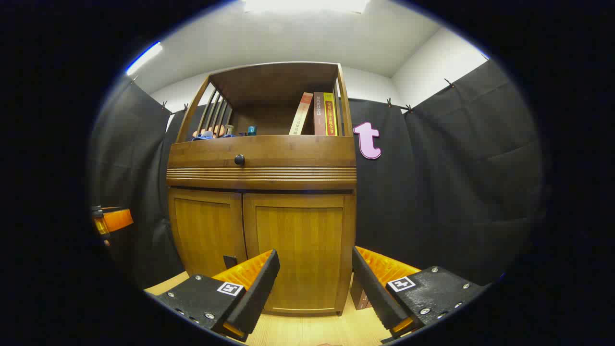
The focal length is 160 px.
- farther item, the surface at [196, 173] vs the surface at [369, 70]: The surface at [369, 70]
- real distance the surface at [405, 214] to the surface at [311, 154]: 85.6 centimetres
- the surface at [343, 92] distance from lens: 43.4 centimetres
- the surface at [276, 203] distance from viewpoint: 34.4 centimetres
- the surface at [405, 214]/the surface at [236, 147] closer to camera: The surface at [236, 147]
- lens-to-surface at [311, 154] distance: 35.0 centimetres
